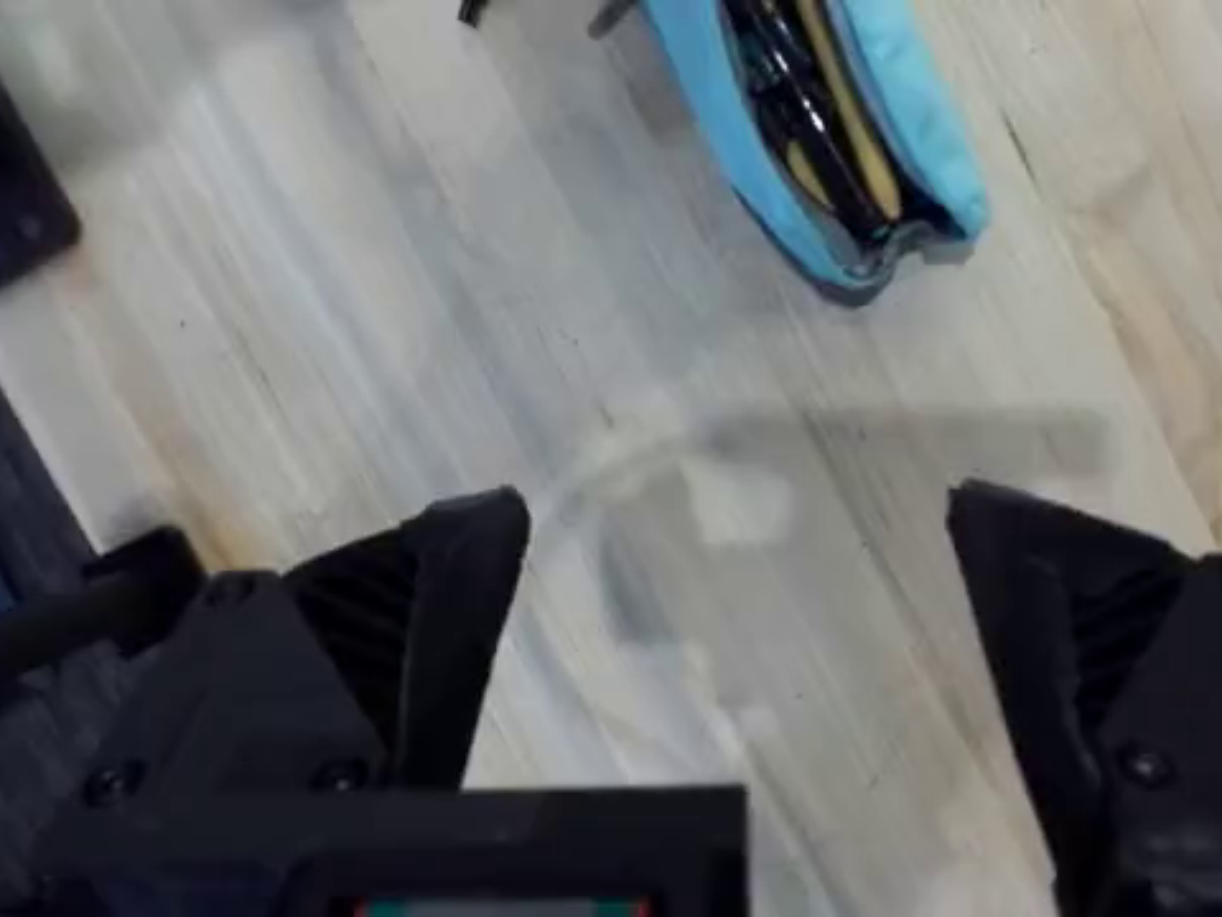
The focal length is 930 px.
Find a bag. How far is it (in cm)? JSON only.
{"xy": [813, 90], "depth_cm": 35.5}
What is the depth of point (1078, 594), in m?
0.13
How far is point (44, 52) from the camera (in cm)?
40.6
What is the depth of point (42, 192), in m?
0.40
